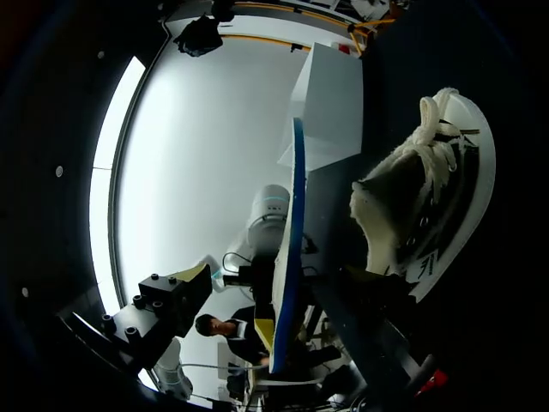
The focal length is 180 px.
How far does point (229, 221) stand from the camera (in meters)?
1.623

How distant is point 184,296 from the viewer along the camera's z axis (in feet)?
0.230

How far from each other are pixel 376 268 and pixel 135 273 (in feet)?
7.864

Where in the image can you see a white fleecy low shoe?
(412, 206)

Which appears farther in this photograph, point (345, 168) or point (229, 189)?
point (229, 189)

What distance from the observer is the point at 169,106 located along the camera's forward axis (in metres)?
1.427

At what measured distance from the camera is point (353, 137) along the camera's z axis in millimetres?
345

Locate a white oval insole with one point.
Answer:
(293, 250)

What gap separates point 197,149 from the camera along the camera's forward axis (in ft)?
4.982

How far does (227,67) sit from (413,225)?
204.2cm

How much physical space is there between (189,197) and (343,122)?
155.4cm

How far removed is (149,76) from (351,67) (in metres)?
2.269

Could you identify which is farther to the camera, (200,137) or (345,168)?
(200,137)

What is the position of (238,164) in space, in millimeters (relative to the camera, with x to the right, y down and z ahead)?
(-337, -354, 1574)

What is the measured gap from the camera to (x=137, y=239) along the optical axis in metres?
1.545

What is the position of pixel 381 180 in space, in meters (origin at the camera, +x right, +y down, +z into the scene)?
(0.079, -0.017, 0.119)

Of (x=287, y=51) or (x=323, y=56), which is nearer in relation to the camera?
(x=323, y=56)

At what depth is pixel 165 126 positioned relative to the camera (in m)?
1.451

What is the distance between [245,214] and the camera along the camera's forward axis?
163.5cm
